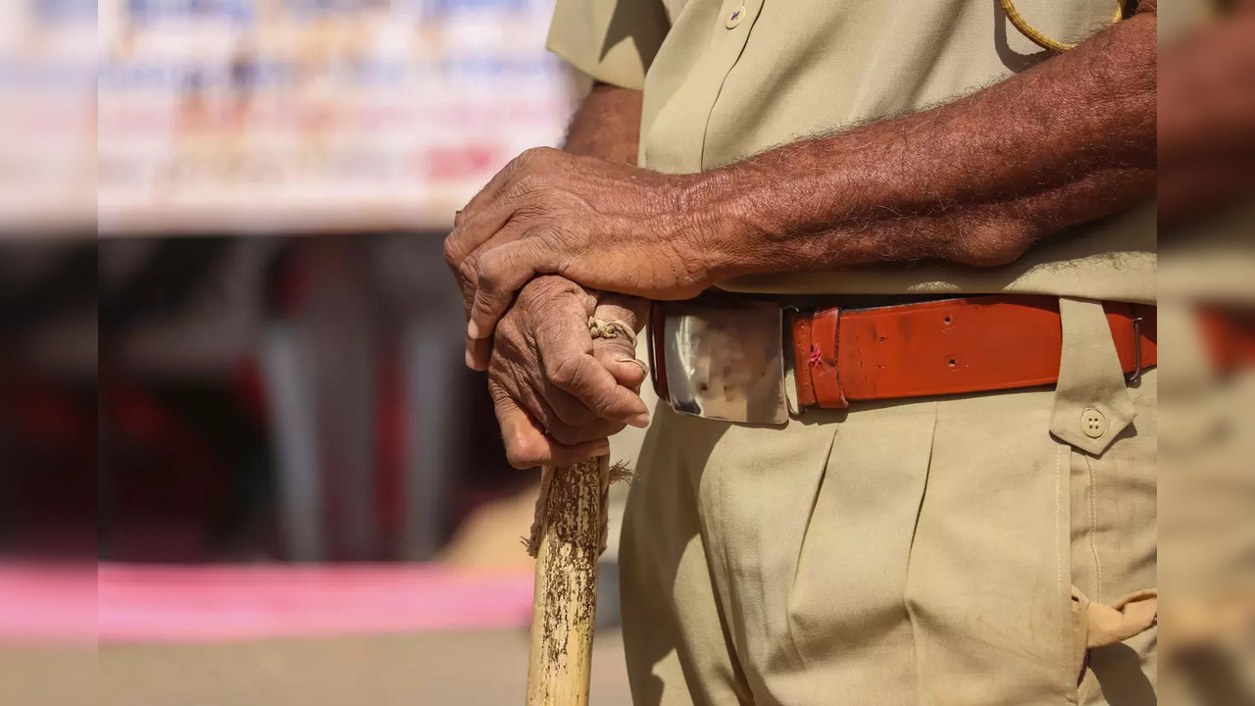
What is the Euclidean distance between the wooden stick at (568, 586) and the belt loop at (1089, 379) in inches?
~11.3 inches

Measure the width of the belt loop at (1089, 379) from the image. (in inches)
~1.3 inches

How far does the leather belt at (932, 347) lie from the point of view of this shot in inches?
~30.3 inches

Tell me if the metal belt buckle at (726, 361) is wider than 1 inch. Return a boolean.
True

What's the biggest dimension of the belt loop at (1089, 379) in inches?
~2.9 inches

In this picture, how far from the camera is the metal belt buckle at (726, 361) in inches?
~33.0 inches

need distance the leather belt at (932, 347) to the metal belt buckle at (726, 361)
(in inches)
~4.7 inches

